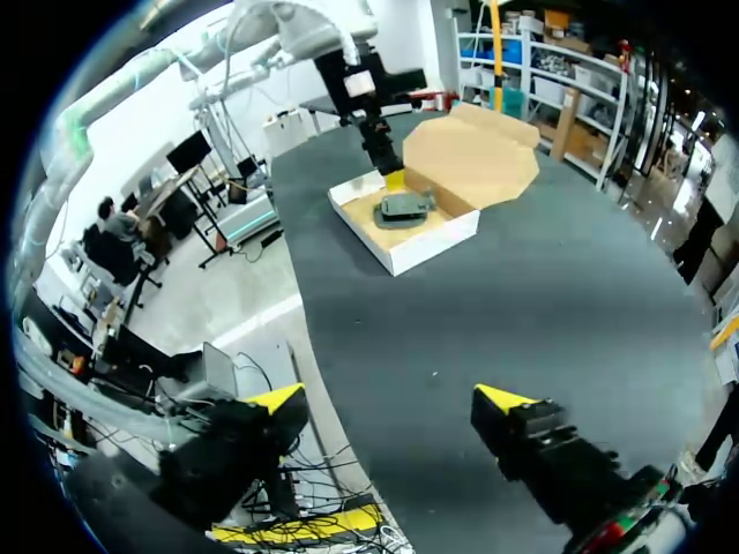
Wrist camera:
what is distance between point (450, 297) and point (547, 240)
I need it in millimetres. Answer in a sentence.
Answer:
A straight line from point (450, 297) to point (547, 240) would be 198 millimeters long.
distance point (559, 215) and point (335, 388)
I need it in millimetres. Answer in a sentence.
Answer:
The straight-line distance between point (559, 215) and point (335, 388) is 452 millimeters.
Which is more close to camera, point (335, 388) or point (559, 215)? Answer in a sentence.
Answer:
Looking at point (335, 388) and point (559, 215), the camera sits closer to point (335, 388).
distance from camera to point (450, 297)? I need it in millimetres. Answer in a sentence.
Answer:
From the lens, point (450, 297) is about 275 millimeters away.
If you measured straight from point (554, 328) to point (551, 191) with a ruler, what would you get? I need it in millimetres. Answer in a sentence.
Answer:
In the real scene, point (554, 328) and point (551, 191) are separated by 334 millimeters, point to point.
